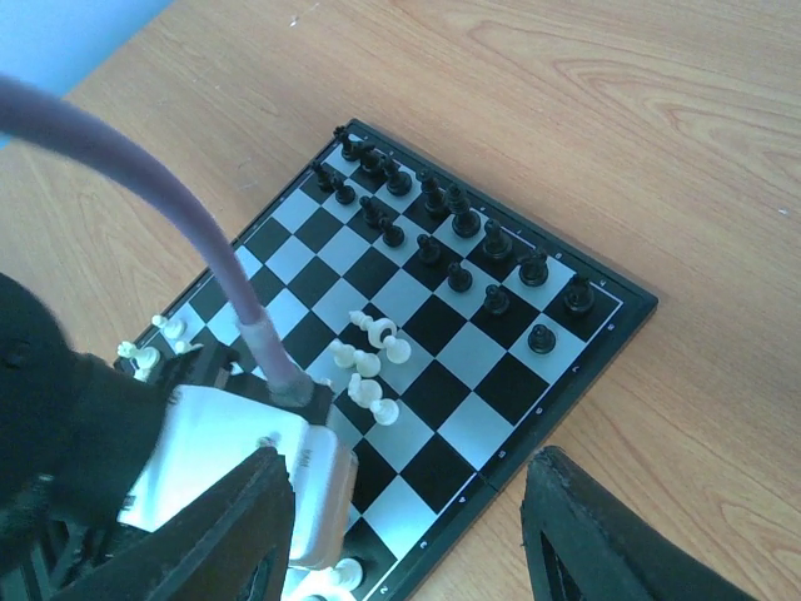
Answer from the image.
Need the left-right offset of the cream-white pawn at x=398, y=349 wrt the fingertips. Report lengths in cm. 0.6 left
is the white pawn at x=368, y=363 more right than the gripper fingers No
Distance from the jaw tips to the white pawn at x=368, y=363 along the approach axis? Report lengths in cm. Number only. 18.8
left or right for the board at x=479, y=397 right
fingertips—the black chessmen at x=466, y=218 distance? Report lengths in cm. Number only. 25.0
